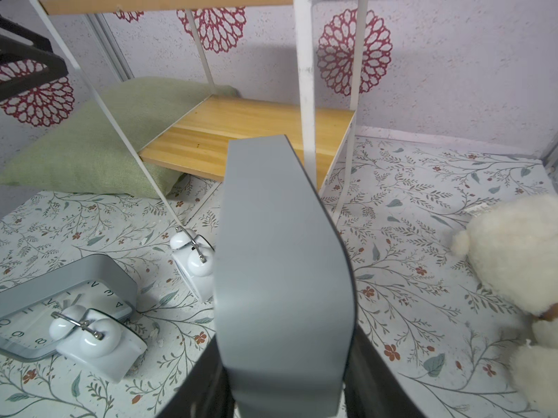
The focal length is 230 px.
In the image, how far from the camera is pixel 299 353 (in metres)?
0.071

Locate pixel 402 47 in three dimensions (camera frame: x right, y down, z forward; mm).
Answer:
(265, -324, 483)

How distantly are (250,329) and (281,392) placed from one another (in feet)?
0.096

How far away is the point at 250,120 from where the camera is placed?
39.3cm

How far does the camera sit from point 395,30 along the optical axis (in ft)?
1.538

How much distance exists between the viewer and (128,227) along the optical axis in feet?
1.644

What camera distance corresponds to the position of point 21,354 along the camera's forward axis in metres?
0.331

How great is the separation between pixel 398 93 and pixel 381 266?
0.405m

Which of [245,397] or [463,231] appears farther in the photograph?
[463,231]

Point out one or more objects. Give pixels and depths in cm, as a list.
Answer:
- grey rectangular alarm clock [279, 270]: 7.2 cm
- white teddy bear [556, 270]: 24.8 cm

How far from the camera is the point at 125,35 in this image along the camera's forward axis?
0.724 metres

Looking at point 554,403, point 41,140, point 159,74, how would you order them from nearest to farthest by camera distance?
point 554,403, point 41,140, point 159,74

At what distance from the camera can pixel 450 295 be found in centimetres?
32.9

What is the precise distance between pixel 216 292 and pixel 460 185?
0.547 m

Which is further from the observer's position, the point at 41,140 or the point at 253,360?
the point at 41,140

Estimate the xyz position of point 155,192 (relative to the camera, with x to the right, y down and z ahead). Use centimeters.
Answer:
(-23.4, -3.0, 45.8)

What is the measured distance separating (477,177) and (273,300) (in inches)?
22.58

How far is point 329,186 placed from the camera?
499 millimetres
